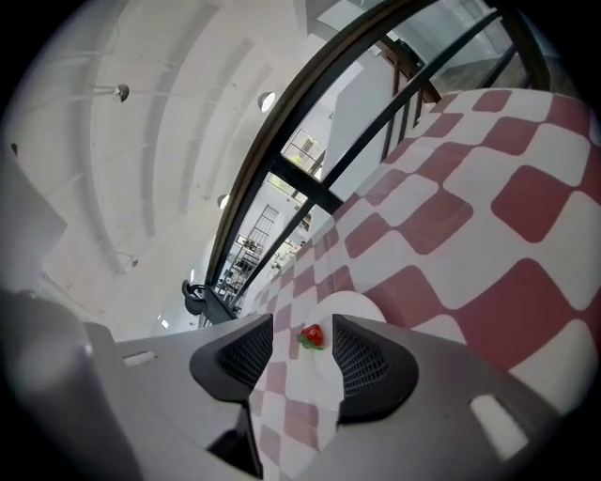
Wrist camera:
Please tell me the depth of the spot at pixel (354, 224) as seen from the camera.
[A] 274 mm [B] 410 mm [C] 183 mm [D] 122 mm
A
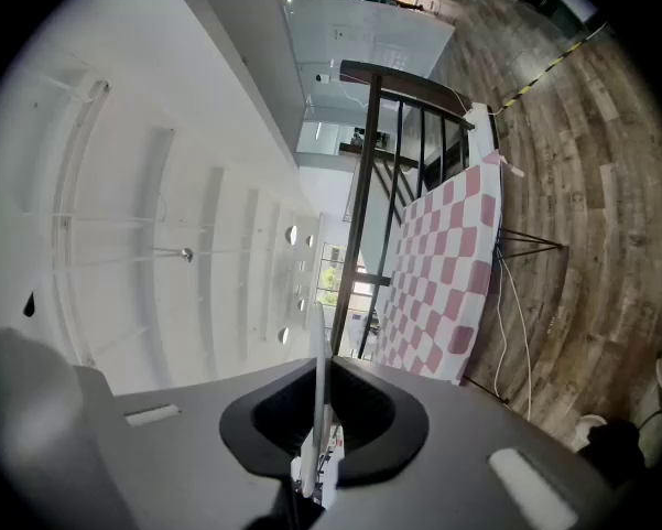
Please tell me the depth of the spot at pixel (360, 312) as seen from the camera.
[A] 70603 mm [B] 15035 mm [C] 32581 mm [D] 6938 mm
D
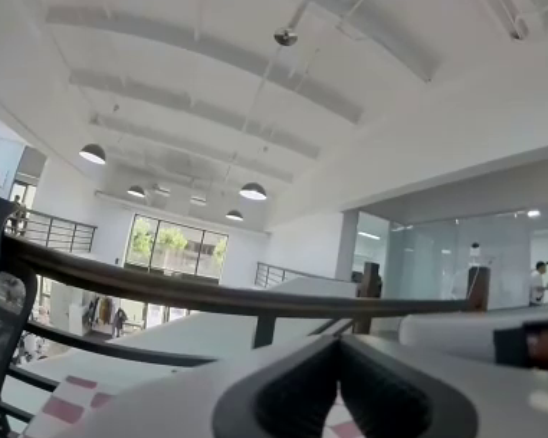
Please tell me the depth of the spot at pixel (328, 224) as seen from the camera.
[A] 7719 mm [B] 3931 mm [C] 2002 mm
B
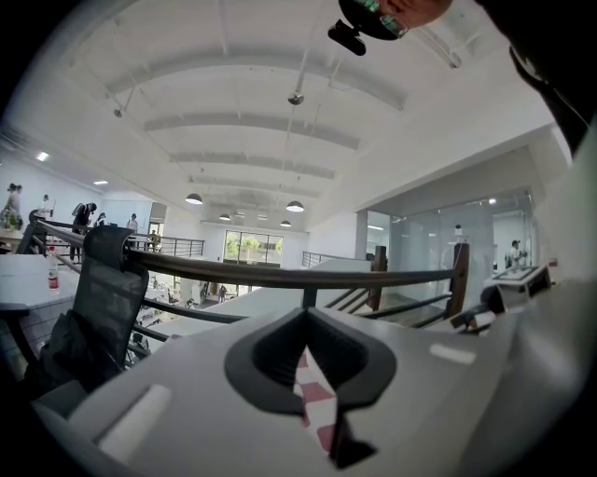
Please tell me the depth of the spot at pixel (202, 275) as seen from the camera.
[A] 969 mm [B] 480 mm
B
